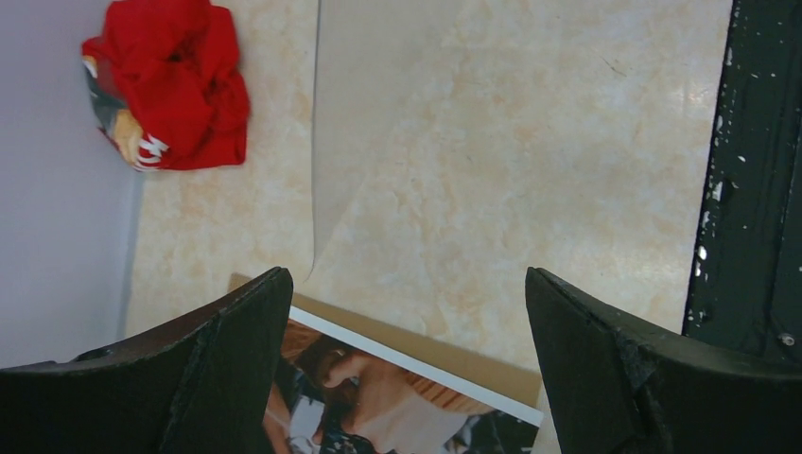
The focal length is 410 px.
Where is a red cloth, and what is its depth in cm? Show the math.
Pixel: (165, 44)
Edges: (105, 90), (240, 75)
Apparent size = sqrt((240 - 105)^2 + (90 - 75)^2) = 136 px
True size: about 17.9 cm
Depth = focal length * true size / apparent size = 410 * 17.9 / 136 = 54.0 cm
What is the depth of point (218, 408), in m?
0.093
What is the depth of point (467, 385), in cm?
44.8
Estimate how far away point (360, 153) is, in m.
0.496
